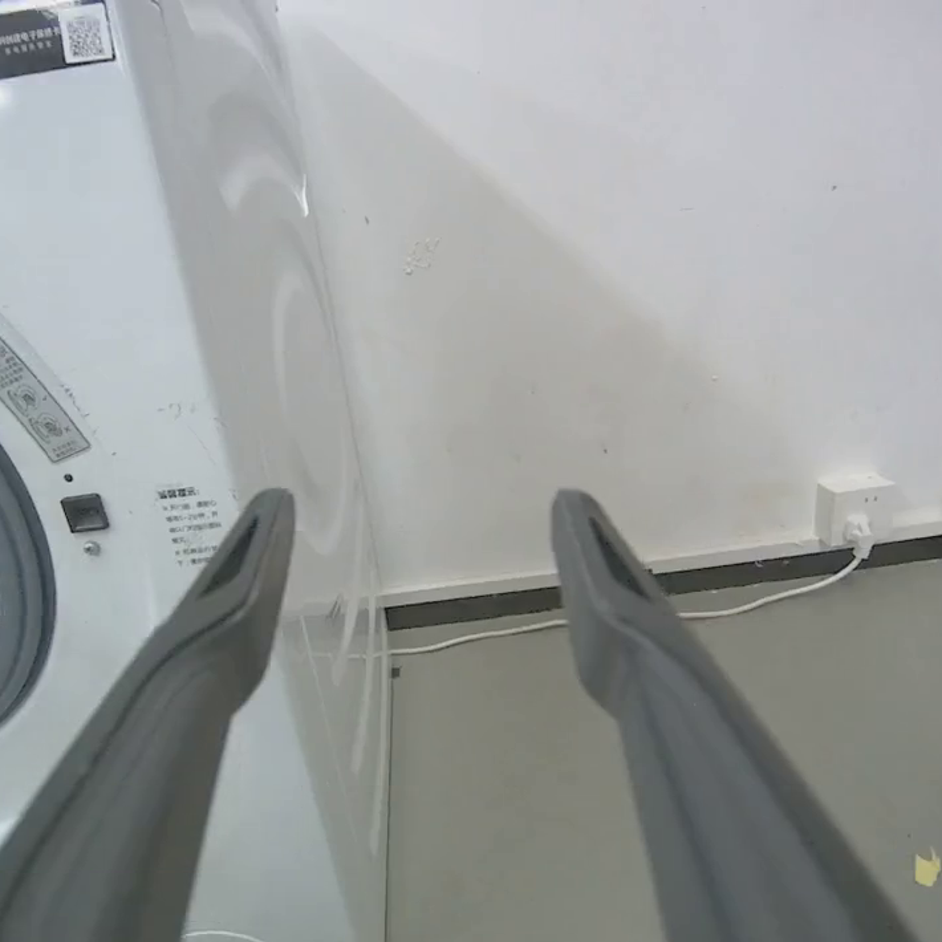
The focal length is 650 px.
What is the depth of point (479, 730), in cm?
81.0
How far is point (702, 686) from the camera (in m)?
0.075
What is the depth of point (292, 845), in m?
0.441
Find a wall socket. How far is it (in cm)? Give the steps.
Pixel: (853, 492)
Opposite edges: (816, 510), (894, 510)
Size in pixels = 894 - 816 = 78 px
Actual size ~ 10.8 cm
Depth = focal length * actual size / size in pixels = 650 * 10.8 / 78 = 90.0 cm
